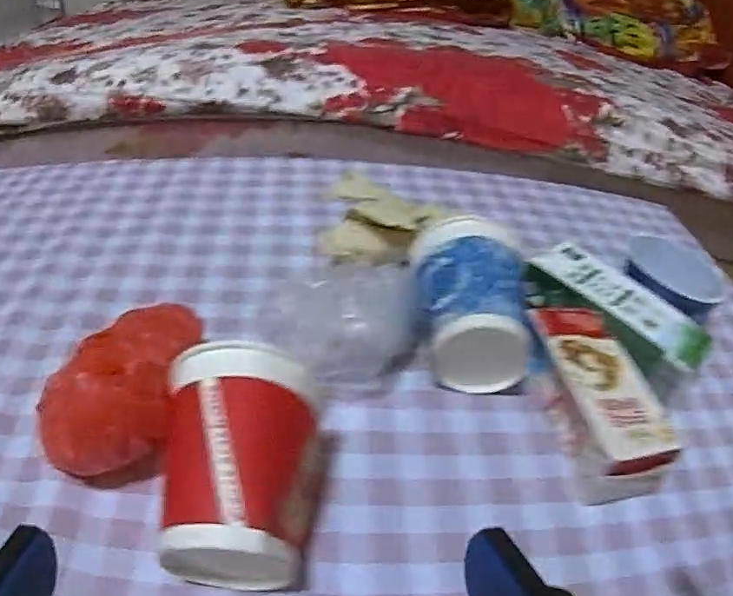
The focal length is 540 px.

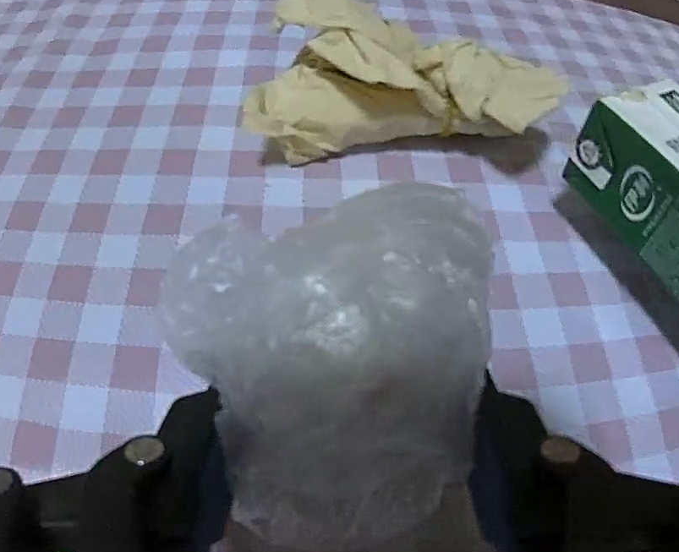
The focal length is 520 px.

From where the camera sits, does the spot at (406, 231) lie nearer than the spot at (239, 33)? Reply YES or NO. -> YES
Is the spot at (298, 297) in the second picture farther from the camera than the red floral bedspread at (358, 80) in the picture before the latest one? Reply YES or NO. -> NO
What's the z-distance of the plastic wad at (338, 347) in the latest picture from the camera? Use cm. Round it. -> 9
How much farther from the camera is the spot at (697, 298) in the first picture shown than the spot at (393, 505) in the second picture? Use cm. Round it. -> 21
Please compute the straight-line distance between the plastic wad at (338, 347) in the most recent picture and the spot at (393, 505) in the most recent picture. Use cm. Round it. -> 4
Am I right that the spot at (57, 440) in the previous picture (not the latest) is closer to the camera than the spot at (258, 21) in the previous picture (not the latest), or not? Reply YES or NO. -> YES
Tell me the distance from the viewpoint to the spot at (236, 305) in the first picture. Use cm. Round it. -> 33
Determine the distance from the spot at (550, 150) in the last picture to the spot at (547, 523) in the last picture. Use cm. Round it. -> 19
